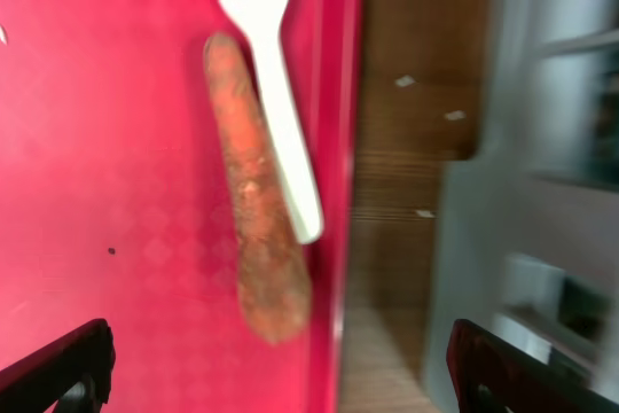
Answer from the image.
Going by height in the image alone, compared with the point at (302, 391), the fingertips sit higher.
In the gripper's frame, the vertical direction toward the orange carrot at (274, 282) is down.
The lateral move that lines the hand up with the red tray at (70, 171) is 10.1 centimeters left.
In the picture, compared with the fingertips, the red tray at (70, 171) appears higher.
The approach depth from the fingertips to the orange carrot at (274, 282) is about 6.4 centimeters.
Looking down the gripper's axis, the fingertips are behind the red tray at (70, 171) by 9.4 centimeters.
